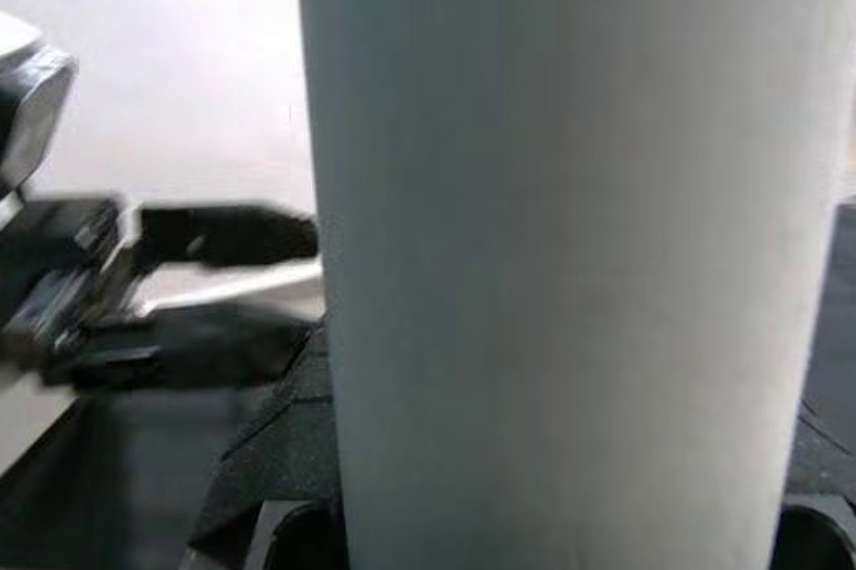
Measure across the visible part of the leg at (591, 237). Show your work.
Physical size ~ 4.1 cm
Endpoints: (323, 237), (830, 237)
Size in the image = 830 - 323 = 507 px
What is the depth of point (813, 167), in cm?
4.9
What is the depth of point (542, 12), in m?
0.04
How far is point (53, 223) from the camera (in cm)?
23.1
